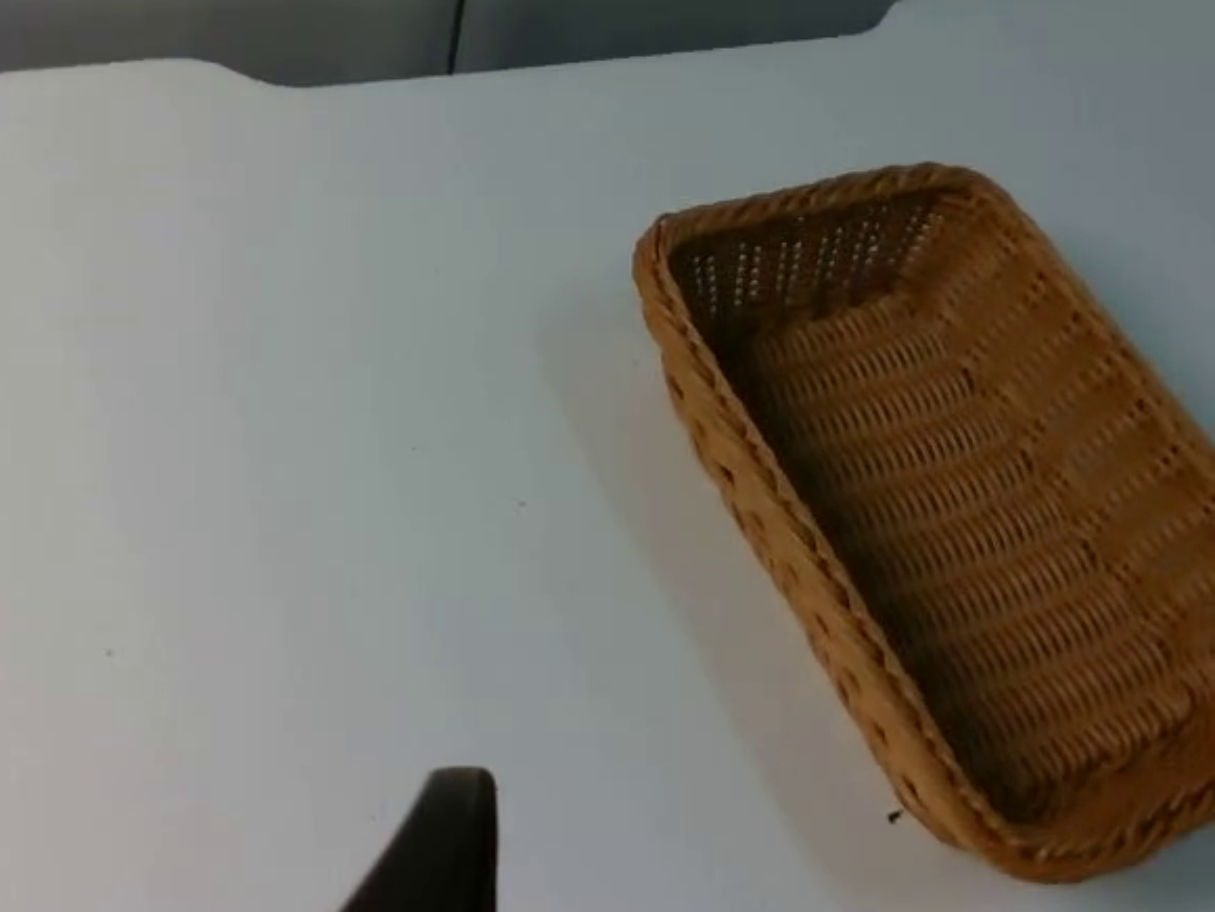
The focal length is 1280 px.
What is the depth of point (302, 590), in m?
0.49
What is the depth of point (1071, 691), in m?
0.51
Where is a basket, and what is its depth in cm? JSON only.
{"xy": [925, 484], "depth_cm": 55.6}
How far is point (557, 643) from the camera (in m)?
0.49
